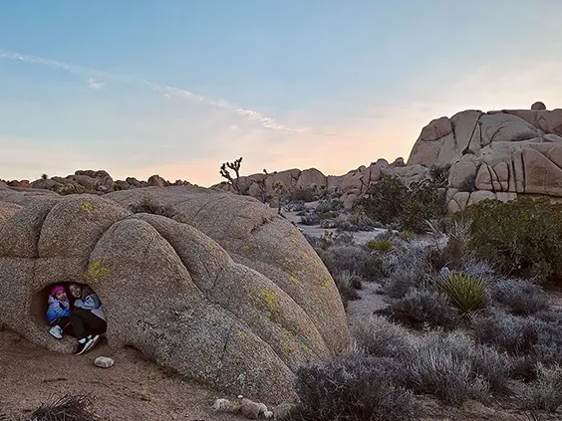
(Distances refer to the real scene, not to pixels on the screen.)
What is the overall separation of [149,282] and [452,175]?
107 ft

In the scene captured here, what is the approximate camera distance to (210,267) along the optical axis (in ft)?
21.1

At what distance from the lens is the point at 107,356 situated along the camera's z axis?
5717 millimetres

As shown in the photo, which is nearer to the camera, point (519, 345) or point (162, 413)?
point (162, 413)

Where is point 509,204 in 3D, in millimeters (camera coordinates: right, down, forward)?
(7921, -204, 16464)

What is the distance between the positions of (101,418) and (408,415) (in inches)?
111

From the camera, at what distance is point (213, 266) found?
645cm

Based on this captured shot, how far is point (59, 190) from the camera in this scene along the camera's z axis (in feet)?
111

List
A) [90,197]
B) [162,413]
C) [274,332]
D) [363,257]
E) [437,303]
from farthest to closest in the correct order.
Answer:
1. [363,257]
2. [437,303]
3. [90,197]
4. [274,332]
5. [162,413]

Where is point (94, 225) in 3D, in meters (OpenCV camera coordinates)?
(-2.47, 0.20, 6.67)

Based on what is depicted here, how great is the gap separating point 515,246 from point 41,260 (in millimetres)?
11826

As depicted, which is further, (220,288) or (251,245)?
(251,245)

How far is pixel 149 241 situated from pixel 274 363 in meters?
2.20

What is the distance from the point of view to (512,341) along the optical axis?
7747 millimetres

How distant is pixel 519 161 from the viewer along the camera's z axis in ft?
106

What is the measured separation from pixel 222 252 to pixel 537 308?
24.0 feet

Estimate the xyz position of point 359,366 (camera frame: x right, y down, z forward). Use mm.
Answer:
(785, 1566, 4867)

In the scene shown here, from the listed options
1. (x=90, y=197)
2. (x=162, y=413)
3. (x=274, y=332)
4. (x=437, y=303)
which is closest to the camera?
(x=162, y=413)

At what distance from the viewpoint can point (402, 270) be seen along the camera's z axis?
1314cm

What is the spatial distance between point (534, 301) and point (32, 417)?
32.0ft

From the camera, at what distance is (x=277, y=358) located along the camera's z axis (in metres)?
5.63

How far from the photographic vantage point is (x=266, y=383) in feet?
17.6

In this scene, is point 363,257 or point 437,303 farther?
point 363,257
